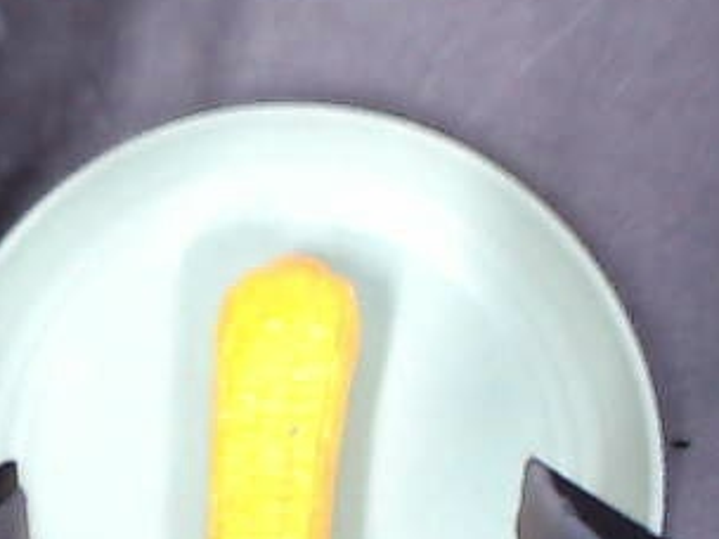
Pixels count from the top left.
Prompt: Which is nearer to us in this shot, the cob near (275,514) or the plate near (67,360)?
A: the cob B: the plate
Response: A

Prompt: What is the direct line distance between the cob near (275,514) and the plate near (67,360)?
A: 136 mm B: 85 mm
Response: B

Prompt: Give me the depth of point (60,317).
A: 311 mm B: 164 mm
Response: A

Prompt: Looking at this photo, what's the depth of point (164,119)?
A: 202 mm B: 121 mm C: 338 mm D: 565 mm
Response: C

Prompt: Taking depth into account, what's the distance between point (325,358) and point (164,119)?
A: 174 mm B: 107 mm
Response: B

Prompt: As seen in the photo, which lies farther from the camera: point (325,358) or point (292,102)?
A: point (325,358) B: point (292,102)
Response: B

